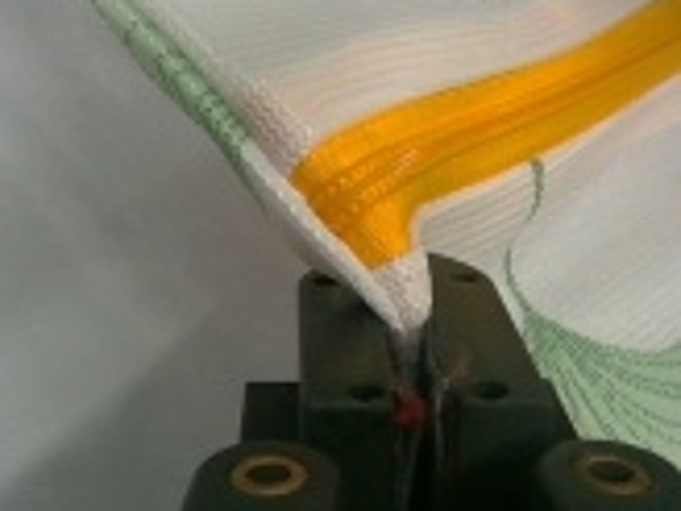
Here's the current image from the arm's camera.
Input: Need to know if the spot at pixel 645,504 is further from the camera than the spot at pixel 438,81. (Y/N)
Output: N
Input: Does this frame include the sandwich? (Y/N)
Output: N
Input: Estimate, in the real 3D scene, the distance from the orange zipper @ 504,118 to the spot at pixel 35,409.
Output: ~3.8 in
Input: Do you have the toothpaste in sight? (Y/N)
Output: N
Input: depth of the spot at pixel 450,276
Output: ~4.2 in
